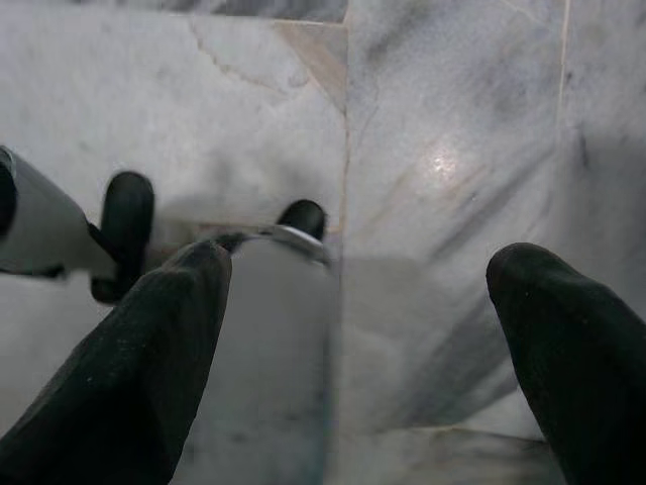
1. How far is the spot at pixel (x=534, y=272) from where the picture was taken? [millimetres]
Its depth is about 83 millimetres.
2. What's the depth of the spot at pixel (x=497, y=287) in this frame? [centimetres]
Around 9.6 centimetres.
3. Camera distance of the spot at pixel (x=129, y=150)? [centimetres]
Approximately 58.5 centimetres.
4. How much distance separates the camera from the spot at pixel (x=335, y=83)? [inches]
22.8 inches.
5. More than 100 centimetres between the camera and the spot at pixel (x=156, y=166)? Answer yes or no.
no
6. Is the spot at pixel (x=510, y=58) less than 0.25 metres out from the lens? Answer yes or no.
no
